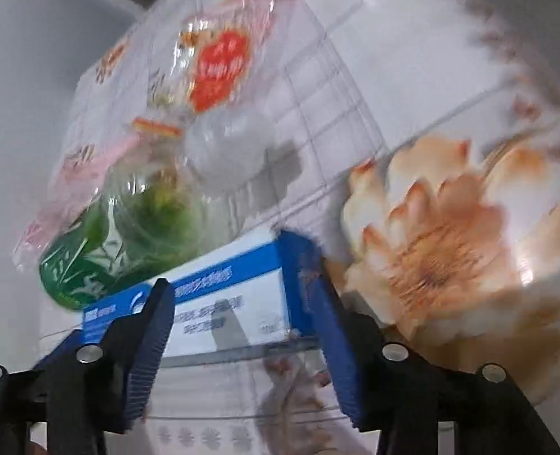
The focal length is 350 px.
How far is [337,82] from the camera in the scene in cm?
17.3

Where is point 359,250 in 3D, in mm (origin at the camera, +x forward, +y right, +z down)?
(144, 33, 10)

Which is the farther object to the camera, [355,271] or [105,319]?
[105,319]

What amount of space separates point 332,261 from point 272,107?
0.10 metres

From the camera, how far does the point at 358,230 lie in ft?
0.48

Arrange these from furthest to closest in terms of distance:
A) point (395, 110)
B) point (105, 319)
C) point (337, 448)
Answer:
1. point (105, 319)
2. point (395, 110)
3. point (337, 448)

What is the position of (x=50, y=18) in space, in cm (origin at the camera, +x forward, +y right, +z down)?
(61.3, -56.4, -52.1)

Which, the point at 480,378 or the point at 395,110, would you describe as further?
the point at 395,110

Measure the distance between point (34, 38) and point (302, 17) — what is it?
2.413 feet

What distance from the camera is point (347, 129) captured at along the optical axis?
0.16 metres

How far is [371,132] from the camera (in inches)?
6.01

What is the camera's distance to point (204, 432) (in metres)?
0.17

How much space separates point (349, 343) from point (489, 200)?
75mm

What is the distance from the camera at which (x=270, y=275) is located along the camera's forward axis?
128mm

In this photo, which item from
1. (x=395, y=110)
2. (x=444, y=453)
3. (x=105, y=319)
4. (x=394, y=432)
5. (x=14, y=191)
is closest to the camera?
(x=394, y=432)

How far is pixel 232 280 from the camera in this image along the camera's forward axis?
0.457ft

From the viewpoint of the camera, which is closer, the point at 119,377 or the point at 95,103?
the point at 119,377

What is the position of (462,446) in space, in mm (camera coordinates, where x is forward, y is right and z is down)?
(57, 41, 48)

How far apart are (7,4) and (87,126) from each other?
502 mm

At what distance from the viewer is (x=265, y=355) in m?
0.16

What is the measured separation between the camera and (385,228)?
0.453ft

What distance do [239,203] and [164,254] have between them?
5.2 centimetres

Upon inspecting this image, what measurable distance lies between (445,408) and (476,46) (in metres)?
0.14
